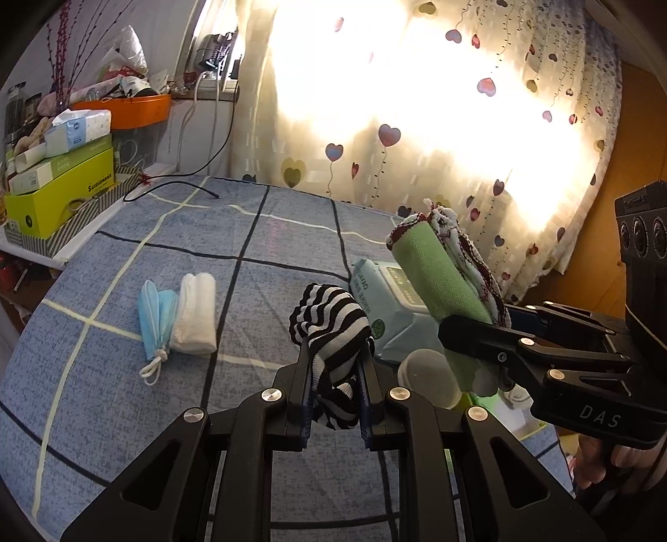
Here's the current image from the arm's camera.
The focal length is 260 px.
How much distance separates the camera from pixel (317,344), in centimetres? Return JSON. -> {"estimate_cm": 10.1}
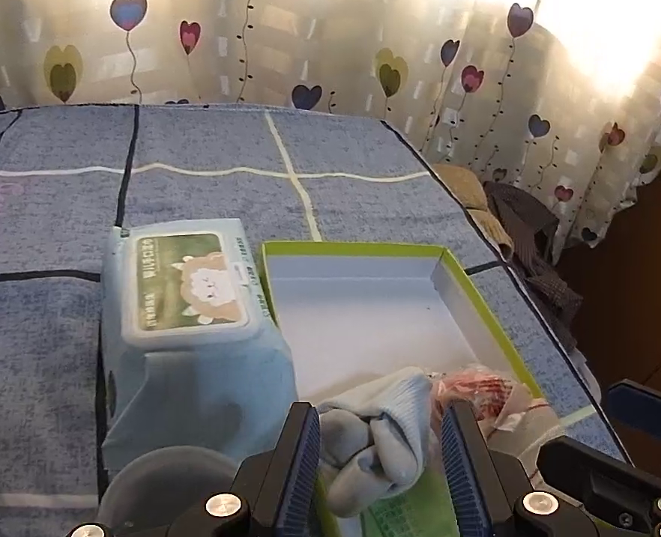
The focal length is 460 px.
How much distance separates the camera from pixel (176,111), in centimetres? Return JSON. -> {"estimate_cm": 51.6}
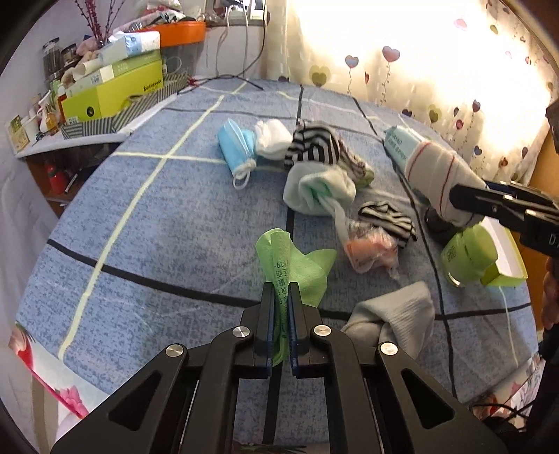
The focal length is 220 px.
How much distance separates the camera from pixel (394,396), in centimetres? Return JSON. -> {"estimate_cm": 4.0}
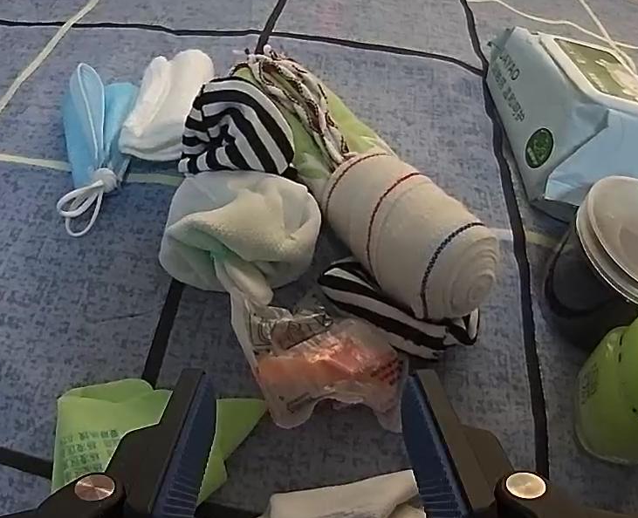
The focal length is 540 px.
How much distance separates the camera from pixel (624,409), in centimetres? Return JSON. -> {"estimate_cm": 17.5}
